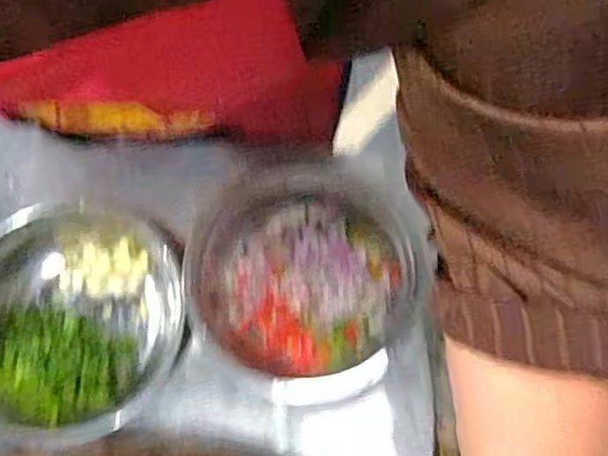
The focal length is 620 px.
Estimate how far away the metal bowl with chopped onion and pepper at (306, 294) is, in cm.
51.2
